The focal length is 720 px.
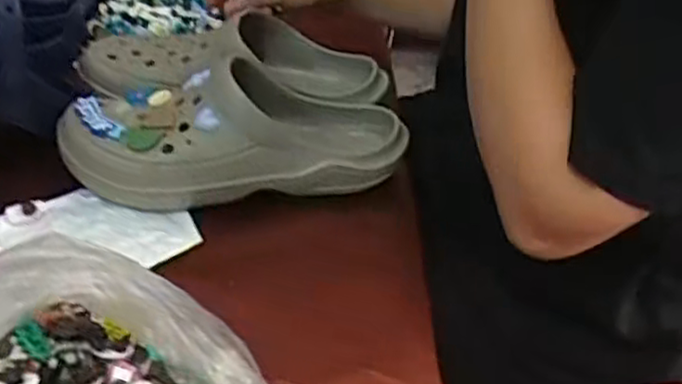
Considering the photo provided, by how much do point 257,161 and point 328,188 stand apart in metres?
0.07

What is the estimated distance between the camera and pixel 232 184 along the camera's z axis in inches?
23.62

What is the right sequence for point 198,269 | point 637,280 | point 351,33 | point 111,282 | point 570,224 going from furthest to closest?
point 351,33
point 637,280
point 198,269
point 570,224
point 111,282

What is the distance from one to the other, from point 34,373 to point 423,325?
284 mm

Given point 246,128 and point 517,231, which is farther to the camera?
point 246,128

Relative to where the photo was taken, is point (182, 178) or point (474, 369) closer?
point (182, 178)

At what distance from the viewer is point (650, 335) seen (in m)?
0.63

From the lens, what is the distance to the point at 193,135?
23.20 inches

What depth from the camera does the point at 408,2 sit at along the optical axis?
96.1 cm

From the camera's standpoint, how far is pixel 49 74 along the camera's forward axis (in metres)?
0.69

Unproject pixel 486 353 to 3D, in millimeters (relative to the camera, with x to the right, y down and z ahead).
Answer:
(137, 152, 678)

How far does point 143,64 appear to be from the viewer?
69.4 cm

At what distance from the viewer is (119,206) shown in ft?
2.01

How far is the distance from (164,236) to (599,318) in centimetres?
38.6

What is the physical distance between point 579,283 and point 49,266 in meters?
0.45

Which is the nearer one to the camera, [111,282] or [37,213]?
[111,282]

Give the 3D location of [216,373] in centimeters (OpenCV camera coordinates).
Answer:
(-7.6, 11.0, 44.0)

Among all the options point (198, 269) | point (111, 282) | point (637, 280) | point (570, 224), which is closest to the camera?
point (111, 282)

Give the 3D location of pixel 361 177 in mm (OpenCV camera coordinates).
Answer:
(18, -12, 623)

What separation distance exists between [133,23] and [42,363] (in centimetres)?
52.5

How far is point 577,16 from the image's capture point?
21.52 inches

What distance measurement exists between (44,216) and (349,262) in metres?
0.26

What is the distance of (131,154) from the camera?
23.22 inches
